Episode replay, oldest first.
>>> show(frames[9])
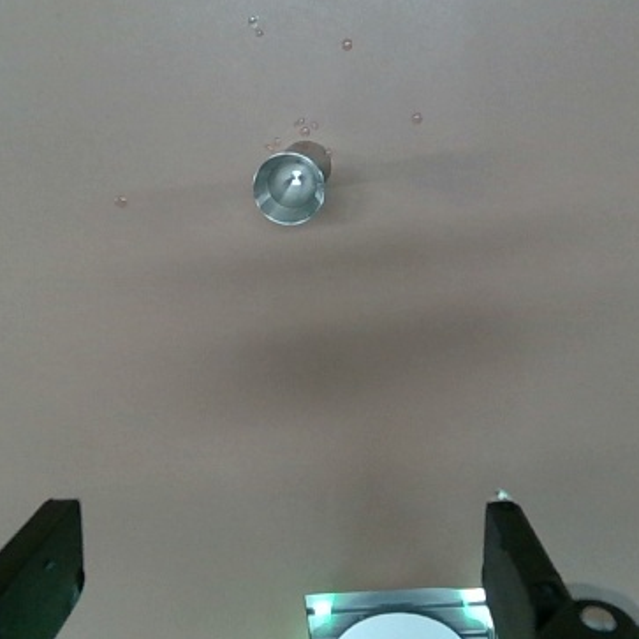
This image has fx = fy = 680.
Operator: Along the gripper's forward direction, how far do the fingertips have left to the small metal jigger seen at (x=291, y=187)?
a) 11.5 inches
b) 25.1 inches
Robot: a
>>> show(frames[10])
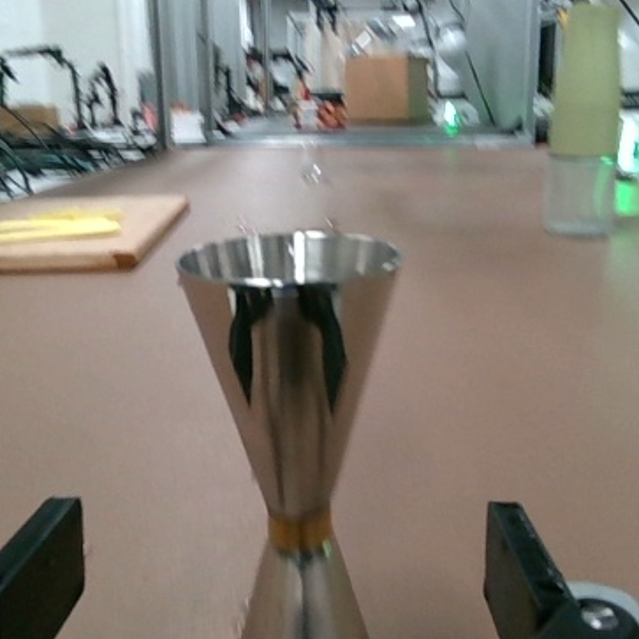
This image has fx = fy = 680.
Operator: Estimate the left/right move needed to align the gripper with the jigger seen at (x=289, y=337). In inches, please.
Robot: right 0.1 inches
